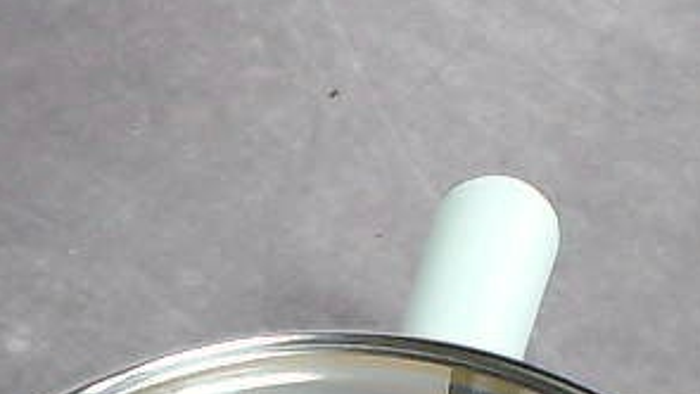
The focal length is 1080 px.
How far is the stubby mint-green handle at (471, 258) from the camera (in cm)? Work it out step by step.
True size ≈ 2.9 cm
Edge pixels: (428, 245), (546, 283)
Size in pixels = √((546 - 428)² + (283 - 245)²) = 124 px
Distance from the camera = focal length × true size / size in pixels = 1080 × 2.9 / 124 = 25.3 cm
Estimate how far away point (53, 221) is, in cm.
40.9
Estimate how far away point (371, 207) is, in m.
0.431
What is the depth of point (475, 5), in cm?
53.0
